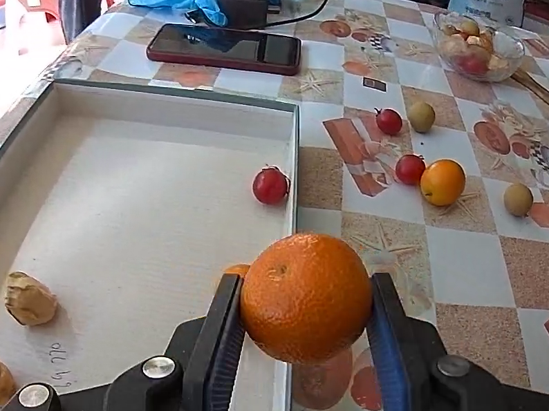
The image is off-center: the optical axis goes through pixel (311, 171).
Please provide the camera-relative position of the phone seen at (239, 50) as an (x, y, z) triple in cm, using the convention x right, y up, z backward.
=> [-6.9, 13.7, -43.2]
